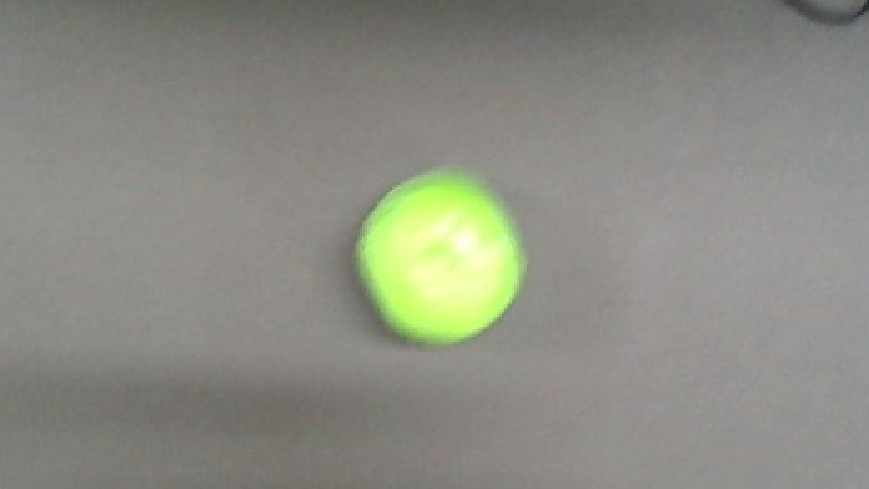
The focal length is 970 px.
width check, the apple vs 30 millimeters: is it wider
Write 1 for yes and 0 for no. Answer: 1
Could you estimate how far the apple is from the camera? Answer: Roughly 385 millimeters.
